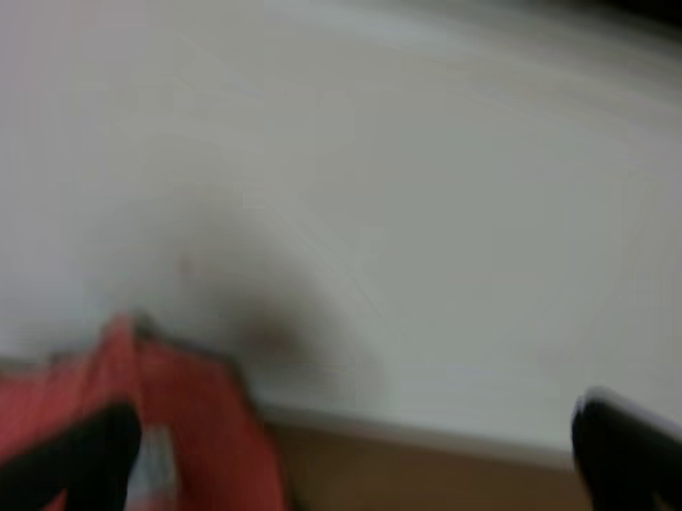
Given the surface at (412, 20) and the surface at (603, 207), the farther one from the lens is the surface at (603, 207).
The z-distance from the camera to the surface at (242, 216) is 12in.
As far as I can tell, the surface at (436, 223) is 12in from the camera.
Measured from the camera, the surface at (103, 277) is 14in away.
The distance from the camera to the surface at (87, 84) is 10in.
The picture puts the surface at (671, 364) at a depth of 14in.
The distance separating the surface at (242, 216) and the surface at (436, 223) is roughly 5in.
